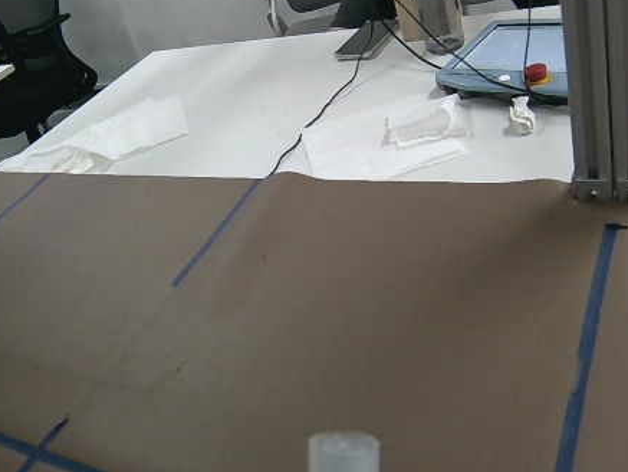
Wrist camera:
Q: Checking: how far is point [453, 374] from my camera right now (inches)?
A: 20.0 inches
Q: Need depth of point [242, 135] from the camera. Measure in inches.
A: 45.8 inches
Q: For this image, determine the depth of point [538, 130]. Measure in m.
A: 0.914 metres
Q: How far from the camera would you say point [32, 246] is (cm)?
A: 85.2 centimetres
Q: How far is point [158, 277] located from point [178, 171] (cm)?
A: 43.6 centimetres
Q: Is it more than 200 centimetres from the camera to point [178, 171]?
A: no
